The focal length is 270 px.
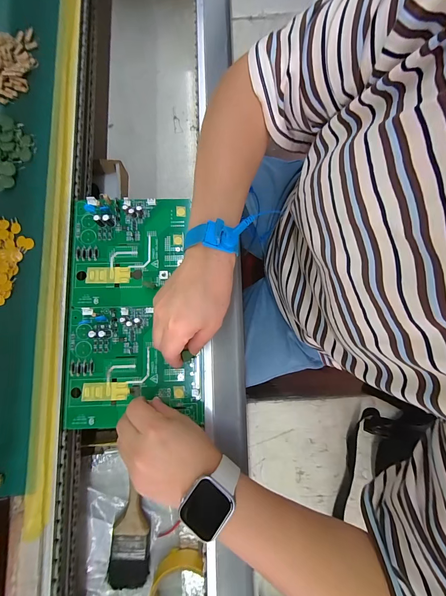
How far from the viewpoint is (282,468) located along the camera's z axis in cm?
51.8

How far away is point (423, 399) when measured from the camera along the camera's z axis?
0.704 feet

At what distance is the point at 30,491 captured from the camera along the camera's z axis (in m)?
0.286

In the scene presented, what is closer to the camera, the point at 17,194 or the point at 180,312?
the point at 180,312

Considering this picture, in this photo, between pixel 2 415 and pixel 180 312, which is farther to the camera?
pixel 2 415

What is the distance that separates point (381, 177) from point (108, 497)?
487mm

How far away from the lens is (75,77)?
36.7cm

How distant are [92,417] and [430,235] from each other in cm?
37.2

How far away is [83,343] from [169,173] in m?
0.311

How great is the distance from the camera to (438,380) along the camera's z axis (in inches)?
8.16

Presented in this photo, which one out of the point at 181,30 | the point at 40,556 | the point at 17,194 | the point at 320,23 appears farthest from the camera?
the point at 181,30

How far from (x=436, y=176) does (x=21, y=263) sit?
0.416 meters

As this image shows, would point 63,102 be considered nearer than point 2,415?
No

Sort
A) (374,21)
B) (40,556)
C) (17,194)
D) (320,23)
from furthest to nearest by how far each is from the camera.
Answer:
1. (17,194)
2. (40,556)
3. (320,23)
4. (374,21)

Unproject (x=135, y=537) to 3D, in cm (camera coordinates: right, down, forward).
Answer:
(-11.5, 31.4, 35.8)

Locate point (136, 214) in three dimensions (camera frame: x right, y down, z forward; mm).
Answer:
(-111, -107, 349)

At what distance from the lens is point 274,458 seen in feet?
1.710

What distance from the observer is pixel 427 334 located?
0.203 meters

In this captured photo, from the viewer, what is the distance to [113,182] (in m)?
0.445

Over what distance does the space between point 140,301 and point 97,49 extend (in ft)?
1.353

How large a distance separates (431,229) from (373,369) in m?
0.135

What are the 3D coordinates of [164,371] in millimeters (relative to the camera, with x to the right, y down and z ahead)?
(-70, 87, 325)

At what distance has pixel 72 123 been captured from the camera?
14.12 inches
